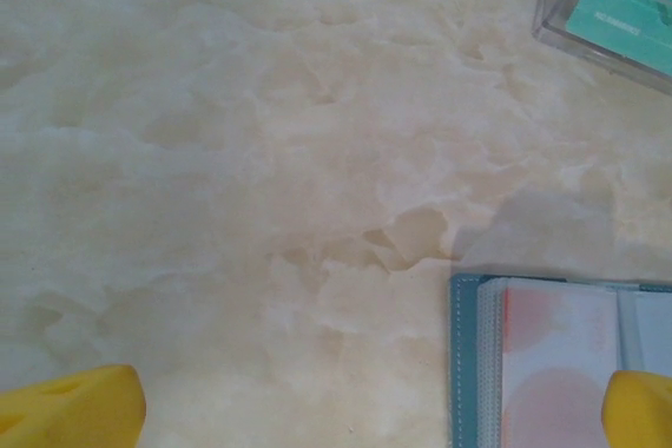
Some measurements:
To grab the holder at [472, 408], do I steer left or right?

Right

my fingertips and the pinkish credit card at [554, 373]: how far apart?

13.1 centimeters

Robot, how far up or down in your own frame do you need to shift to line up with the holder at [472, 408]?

Down 8.1 centimeters

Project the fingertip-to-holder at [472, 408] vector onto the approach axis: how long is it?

6.9 centimeters

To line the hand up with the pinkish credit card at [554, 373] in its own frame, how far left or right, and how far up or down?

Right 7.7 centimeters, down 7.1 centimeters

